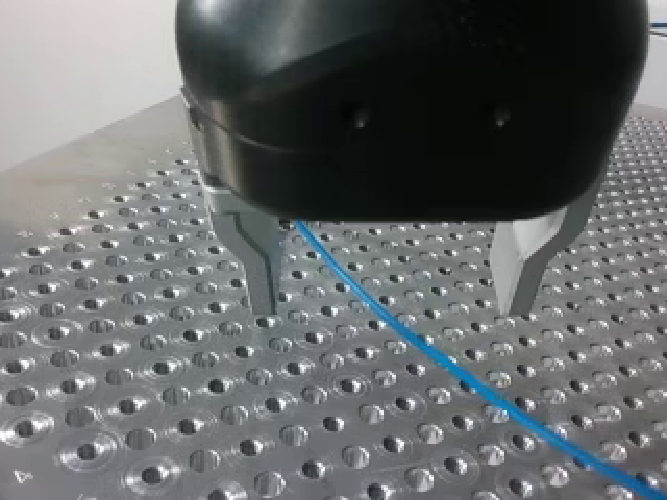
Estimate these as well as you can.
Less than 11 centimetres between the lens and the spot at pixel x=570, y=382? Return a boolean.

false

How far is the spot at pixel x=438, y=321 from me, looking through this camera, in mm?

The depth is 263 millimetres.

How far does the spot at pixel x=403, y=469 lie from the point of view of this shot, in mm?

190 millimetres, roughly.

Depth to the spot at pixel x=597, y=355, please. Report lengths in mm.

Estimated at 258 millimetres.

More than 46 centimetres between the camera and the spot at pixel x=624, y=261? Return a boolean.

false

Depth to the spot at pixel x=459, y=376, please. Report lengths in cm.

It's 23.3 centimetres away.

